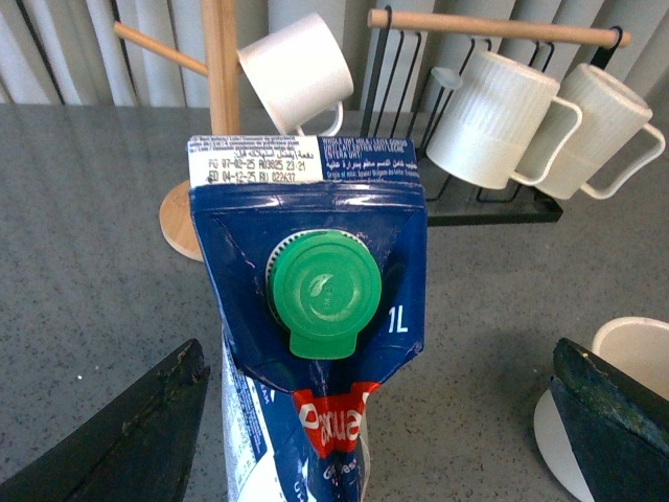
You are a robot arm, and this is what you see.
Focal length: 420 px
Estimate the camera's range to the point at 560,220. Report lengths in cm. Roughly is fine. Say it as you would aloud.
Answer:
forty-seven centimetres
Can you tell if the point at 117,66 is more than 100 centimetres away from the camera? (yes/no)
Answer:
no
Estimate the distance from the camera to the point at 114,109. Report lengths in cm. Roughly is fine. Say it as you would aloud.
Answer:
fifty-two centimetres
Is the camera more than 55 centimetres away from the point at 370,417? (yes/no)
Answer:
no
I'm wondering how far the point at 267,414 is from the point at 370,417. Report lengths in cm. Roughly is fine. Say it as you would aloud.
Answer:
fourteen centimetres
